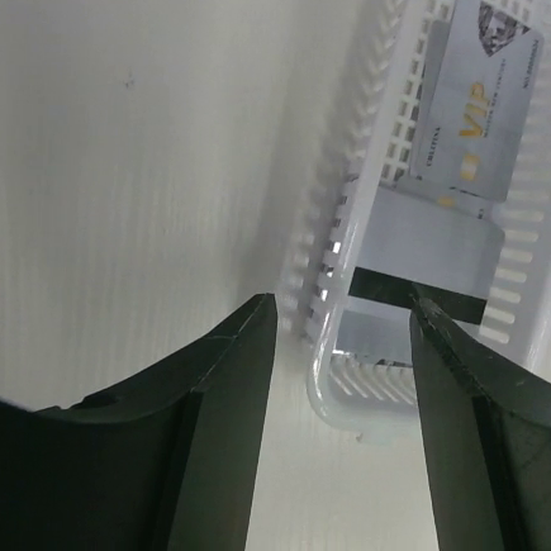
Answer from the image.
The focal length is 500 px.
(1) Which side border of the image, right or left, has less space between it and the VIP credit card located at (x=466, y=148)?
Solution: Right
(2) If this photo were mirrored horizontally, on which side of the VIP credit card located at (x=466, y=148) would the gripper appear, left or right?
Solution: Right
